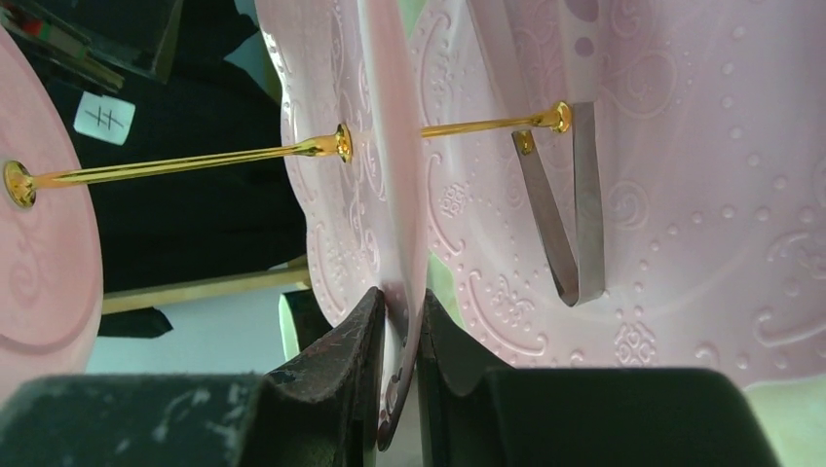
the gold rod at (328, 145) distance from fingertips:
6.4 centimeters
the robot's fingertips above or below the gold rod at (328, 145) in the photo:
below
